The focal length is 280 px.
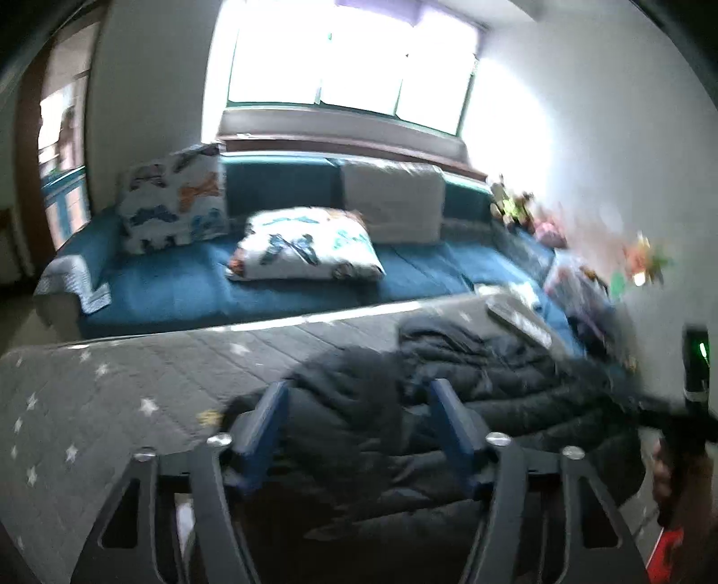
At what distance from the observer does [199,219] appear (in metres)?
1.307

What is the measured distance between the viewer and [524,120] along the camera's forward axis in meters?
1.630

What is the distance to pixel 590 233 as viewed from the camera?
1.298 m

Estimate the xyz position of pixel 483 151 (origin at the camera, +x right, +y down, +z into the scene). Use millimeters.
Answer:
(1185, -1502, 2147)

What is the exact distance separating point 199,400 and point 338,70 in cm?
255.0

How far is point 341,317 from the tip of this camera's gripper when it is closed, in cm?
47.1

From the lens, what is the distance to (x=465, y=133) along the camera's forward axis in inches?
90.85

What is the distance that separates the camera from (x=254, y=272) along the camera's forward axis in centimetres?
118.2

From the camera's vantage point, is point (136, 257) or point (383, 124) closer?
point (136, 257)

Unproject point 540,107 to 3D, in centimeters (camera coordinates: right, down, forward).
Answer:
(149.8, -165.8, 145.2)

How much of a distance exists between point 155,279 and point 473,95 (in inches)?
123.83

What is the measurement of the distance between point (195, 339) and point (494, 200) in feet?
7.914

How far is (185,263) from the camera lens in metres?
1.225

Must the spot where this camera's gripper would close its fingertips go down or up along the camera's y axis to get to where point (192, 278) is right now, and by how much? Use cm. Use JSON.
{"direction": "up", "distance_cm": 17.8}

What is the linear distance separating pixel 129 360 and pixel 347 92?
2.504 metres

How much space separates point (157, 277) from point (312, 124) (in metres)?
1.658

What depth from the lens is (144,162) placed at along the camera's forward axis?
1.043m

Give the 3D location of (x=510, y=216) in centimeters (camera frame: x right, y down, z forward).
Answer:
(124.9, -75.9, 196.1)

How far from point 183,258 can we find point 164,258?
117 mm

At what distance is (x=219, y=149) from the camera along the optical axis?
121.9cm

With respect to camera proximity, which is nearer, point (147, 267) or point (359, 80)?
point (147, 267)

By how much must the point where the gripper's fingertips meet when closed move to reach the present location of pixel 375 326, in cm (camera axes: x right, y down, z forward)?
(3.6, 0.4, 46.6)

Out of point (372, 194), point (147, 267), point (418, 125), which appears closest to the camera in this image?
point (147, 267)

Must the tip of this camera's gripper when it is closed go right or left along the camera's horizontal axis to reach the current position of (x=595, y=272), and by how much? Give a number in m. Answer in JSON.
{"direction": "right", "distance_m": 1.506}

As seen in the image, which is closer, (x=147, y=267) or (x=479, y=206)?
(x=147, y=267)

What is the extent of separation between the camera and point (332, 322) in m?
0.583

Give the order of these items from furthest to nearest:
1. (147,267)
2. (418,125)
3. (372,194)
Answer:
(418,125), (372,194), (147,267)
